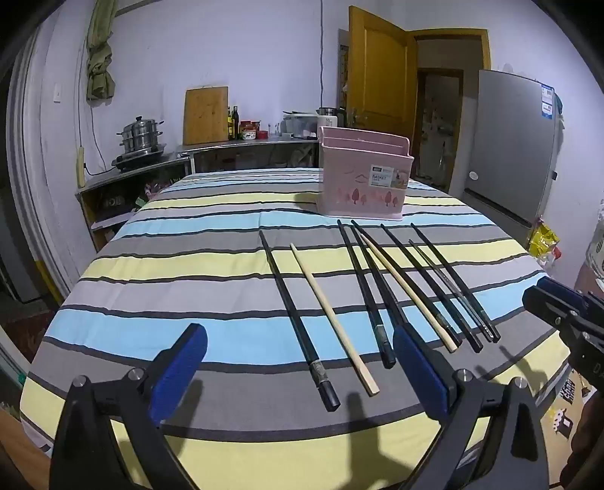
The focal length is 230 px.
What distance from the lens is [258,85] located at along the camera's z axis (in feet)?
4.545

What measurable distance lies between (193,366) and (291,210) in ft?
0.992

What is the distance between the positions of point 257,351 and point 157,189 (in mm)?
1320

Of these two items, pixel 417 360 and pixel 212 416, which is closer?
pixel 417 360

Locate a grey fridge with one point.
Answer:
[513, 151]

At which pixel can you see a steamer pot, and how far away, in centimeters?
[142, 136], 98.6 centimeters

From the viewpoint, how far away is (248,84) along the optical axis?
1.353m

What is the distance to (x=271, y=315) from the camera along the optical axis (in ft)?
0.621

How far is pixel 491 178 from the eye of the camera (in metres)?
0.869

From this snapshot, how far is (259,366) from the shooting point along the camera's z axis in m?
0.148

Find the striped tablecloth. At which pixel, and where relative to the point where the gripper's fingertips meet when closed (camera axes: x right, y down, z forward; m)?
(189, 264), offset (-0.124, -0.029, 0.114)

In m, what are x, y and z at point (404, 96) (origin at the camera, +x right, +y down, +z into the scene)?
(0.956, -1.470, 1.551)

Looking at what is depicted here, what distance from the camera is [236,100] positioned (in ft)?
4.537

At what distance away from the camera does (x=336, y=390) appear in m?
0.134

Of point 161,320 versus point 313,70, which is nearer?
point 161,320

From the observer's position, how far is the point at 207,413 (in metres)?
0.114

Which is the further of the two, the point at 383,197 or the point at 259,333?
the point at 383,197

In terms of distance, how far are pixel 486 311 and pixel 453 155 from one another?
325.5cm

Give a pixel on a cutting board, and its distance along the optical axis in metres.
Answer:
(206, 115), 1.312 metres

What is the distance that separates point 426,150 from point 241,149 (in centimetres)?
322.2

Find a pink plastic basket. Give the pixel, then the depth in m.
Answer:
[362, 181], 0.329 m

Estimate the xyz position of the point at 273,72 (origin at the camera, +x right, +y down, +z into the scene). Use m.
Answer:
(-0.193, -1.449, 1.361)
